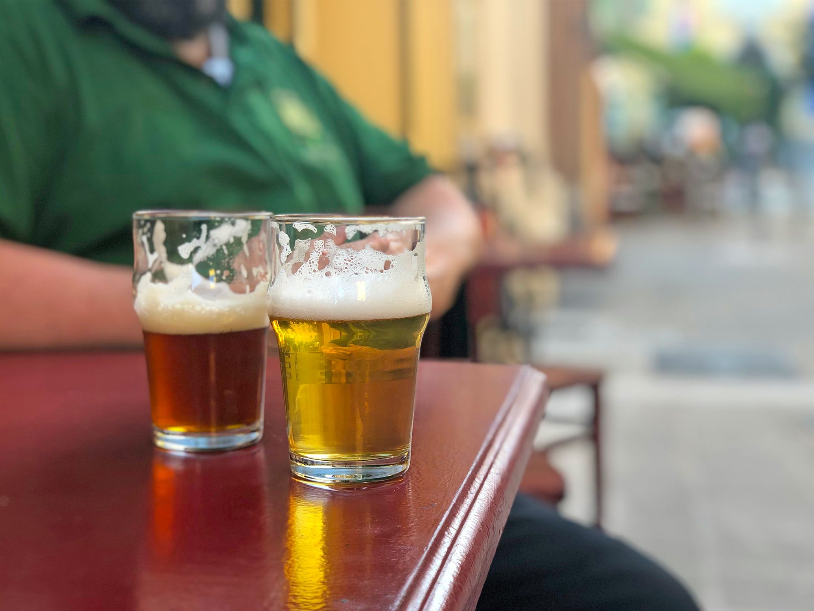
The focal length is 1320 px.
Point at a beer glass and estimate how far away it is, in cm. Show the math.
Location: (348, 341)
Opposite edges: (348, 216), (351, 480)
Size in the image = √((351 − 348)² + (480 − 216)²) = 264 px
Actual size ≈ 14.5 cm
Distance from the camera = focal length × actual size ÷ size in the image = 1320 × 14.5 ÷ 264 = 72.5 cm
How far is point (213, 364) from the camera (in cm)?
79.6
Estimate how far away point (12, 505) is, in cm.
69.7
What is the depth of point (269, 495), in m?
0.711
